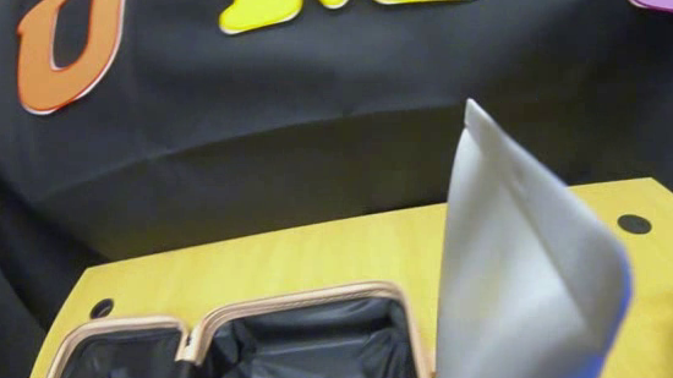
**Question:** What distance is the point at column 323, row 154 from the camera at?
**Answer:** 55.0 centimeters

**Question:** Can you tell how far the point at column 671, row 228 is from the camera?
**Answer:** 40.3 centimeters

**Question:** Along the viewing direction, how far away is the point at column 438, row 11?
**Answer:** 44.8 centimeters

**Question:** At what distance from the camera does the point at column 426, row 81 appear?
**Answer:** 48.9 centimeters

